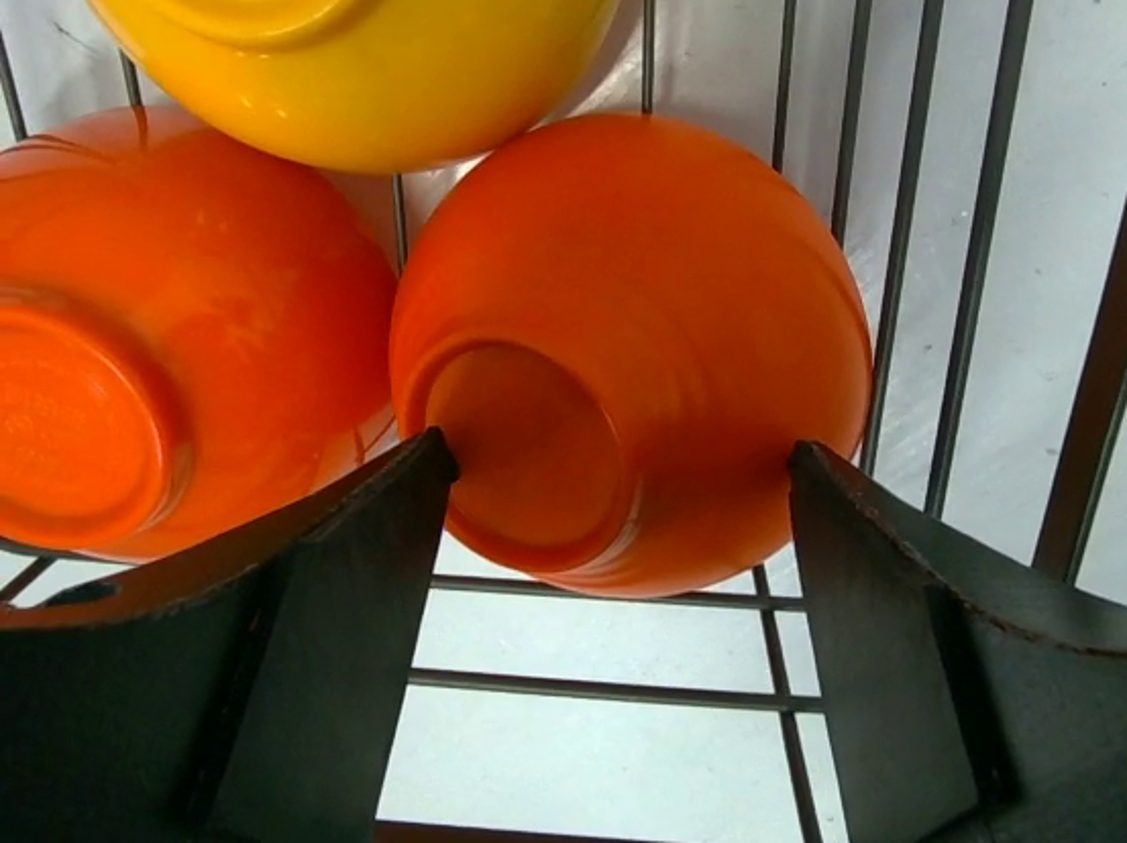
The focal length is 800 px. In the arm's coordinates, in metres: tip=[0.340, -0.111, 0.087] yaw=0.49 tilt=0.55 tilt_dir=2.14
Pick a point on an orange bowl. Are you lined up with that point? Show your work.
Orange bowl: pixel (632, 314)
Where the gripper would land: (617, 454)
Gap right in the image: about 0.004 m
Gap up in the image: about 0.029 m
Image right, in the arm's axes = (cos(yaw), sin(yaw)) = (cos(0.49), sin(0.49)) = (0.882, 0.471)
Image up, in the arm's axes = (-sin(yaw), cos(yaw)) = (-0.471, 0.882)
Move = gap right * image right + gap up * image up = 0.004 * (0.882, 0.471) + 0.029 * (-0.471, 0.882) = (-0.010, 0.027) m
Goal = tip + move = (0.340, -0.111) + (-0.010, 0.027) = (0.330, -0.084) m
Distance to move = sqrt((-0.010)^2 + 0.027^2) = 0.029 m
Lined up (within 0.02 m)? 0.029 >= 0.02, so no
